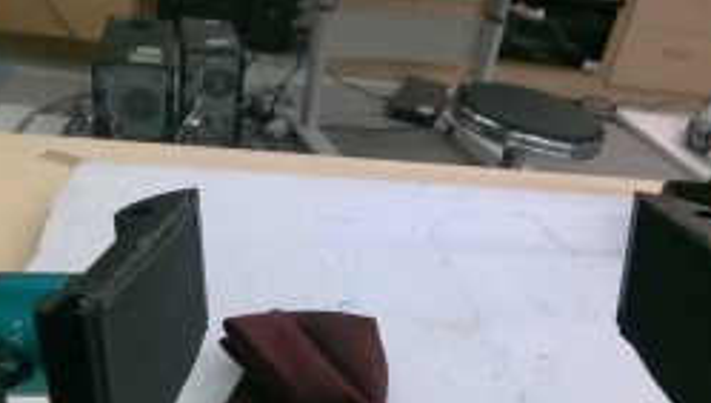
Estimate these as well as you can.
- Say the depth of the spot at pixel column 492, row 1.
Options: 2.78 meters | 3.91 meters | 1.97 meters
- 1.97 meters
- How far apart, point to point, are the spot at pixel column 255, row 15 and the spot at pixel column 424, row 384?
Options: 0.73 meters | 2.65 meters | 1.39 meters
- 2.65 meters
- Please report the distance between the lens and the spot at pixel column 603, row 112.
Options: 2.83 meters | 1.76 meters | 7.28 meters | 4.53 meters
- 2.83 meters
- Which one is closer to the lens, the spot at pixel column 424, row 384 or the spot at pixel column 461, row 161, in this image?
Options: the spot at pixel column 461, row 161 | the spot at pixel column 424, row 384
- the spot at pixel column 424, row 384
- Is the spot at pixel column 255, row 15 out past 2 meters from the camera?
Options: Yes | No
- Yes
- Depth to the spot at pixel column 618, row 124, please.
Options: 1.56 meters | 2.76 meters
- 2.76 meters
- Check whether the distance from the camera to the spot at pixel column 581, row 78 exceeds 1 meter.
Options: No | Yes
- Yes
